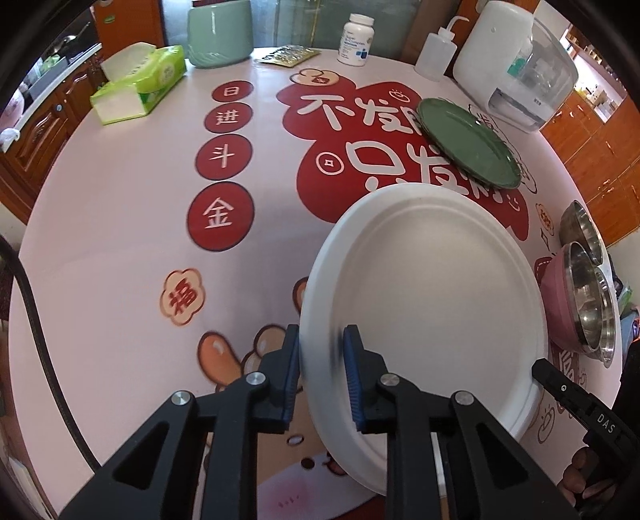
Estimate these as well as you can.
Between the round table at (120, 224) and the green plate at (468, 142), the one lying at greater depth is the green plate.
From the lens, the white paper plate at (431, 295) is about 15.6 centimetres away.
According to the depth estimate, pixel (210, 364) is 13.9 centimetres from the camera.
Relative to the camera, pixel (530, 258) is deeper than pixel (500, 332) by 5.9 centimetres.
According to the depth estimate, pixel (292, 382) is 8.3 centimetres from the camera.
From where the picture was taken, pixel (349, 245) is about 13.1 centimetres away.
